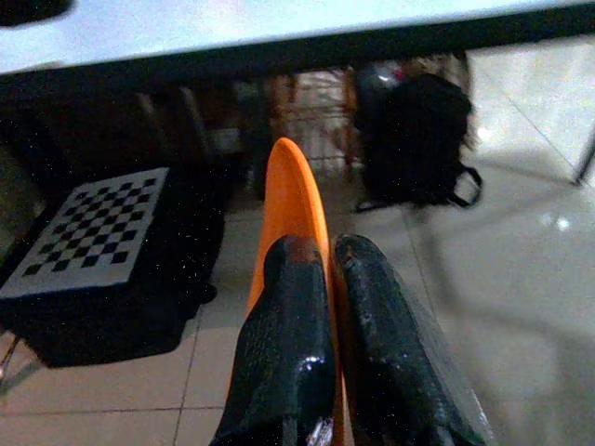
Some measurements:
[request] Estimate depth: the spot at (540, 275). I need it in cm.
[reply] 82.9 cm
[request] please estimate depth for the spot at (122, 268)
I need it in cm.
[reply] 72.5 cm
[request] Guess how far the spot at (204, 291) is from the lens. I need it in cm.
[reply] 92.5 cm
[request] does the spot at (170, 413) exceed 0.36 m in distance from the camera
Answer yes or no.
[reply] yes
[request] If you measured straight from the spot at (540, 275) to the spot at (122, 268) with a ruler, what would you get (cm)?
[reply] 88.1 cm
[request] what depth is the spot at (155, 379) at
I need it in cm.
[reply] 81.6 cm
